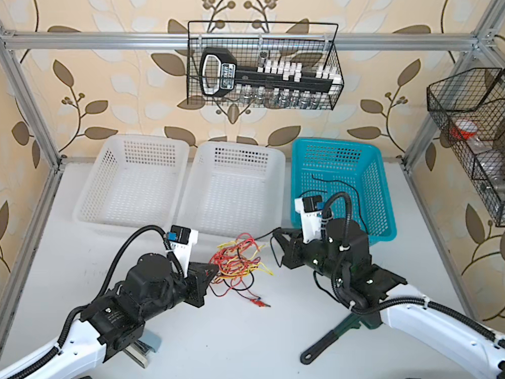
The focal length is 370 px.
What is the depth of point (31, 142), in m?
1.147
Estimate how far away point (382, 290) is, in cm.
59.7
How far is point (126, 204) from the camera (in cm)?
111.8
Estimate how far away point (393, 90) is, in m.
1.059
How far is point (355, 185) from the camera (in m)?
1.153
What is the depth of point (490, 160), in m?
0.803
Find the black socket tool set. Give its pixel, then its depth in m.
(221, 74), 0.855 m
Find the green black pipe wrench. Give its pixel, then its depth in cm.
(346, 326), 86.5 cm
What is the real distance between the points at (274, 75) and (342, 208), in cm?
47.3
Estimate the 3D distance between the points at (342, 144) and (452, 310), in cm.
69.9
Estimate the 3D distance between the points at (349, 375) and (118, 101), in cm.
92.3
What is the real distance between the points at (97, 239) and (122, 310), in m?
0.500
